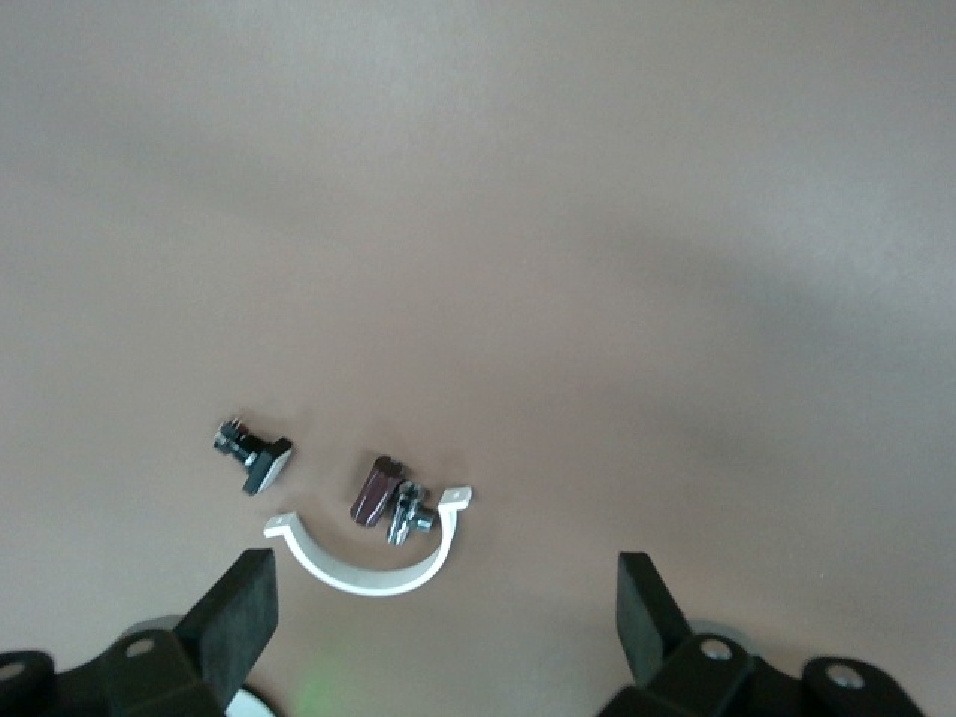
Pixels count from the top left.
<question>Moving forward 200 millimetres along where it's aimed, does the hand stay short of the curved clip? Format: JSON</question>
<answer>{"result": true}</answer>
<question>What left-right shift would put the TCP in line with the curved clip, in mm? Format: JSON Count right as positive.</question>
<answer>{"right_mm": -108}</answer>
